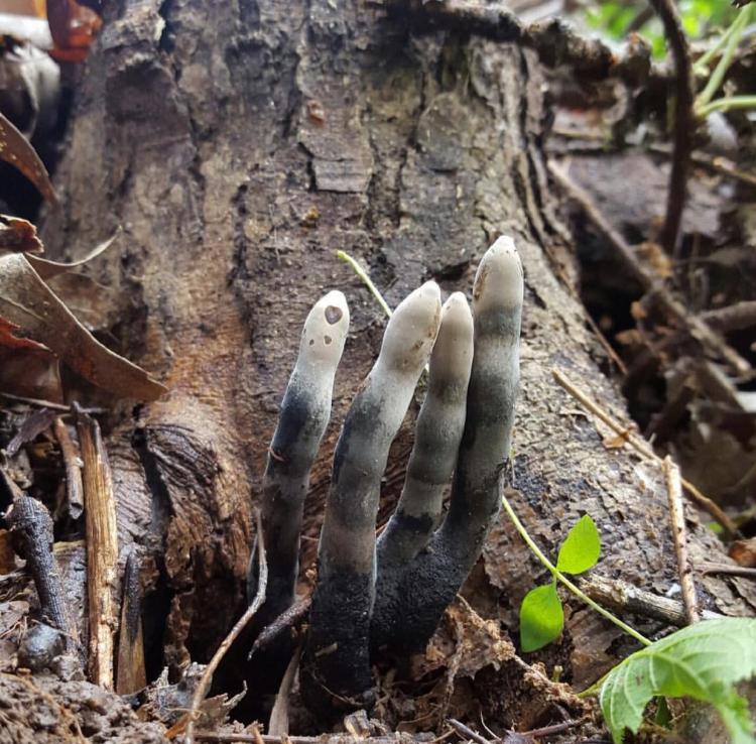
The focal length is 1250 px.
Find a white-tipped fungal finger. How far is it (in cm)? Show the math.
Pixel: (361, 509)
Opposite edges: (319, 709), (427, 282)
Span in pixels = √((427 - 319)² + (709 - 282)²) = 440 px
Physical span ≈ 7.3 cm
Depth = focal length · physical span / span in pixels = 1250 · 7.3 / 440 = 20.7 cm
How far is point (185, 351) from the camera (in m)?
0.275
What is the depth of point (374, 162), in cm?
29.4
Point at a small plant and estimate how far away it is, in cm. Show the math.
Pixel: (547, 596)
Opposite edges: (523, 650), (593, 520)
Span in pixels = √((593 - 523)² + (650 - 520)²) = 148 px
Physical span ≈ 2.6 cm
Depth = focal length · physical span / span in pixels = 1250 · 2.6 / 148 = 22.0 cm
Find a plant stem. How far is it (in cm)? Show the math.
Pixel: (565, 580)
Opposite edges: (501, 501), (650, 644)
Span in pixels = √((650 - 501)² + (644 - 501)²) = 207 px
Physical span ≈ 3.6 cm
Depth = focal length · physical span / span in pixels = 1250 · 3.6 / 207 = 21.7 cm
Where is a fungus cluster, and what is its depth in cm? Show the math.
Pixel: (443, 455)
Opposite edges: (313, 709), (503, 237)
Span in pixels = √((503 - 313)² + (709 - 237)²) = 509 px
Physical span ≈ 8.7 cm
Depth = focal length · physical span / span in pixels = 1250 · 8.7 / 509 = 21.4 cm
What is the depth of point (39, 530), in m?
0.220
